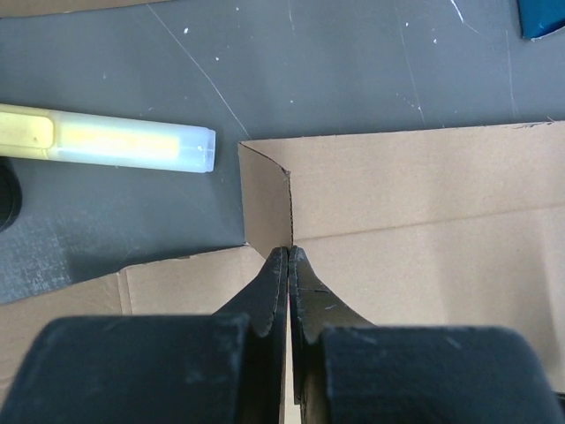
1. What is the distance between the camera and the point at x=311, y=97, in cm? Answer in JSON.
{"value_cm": 19.8}
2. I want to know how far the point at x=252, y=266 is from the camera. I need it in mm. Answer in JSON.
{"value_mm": 198}
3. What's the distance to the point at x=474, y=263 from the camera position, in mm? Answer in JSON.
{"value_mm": 232}
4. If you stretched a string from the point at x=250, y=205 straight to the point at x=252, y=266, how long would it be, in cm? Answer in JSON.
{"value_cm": 3.7}
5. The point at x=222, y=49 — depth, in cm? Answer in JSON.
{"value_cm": 18.4}
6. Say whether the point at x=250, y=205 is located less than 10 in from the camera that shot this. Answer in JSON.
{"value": true}
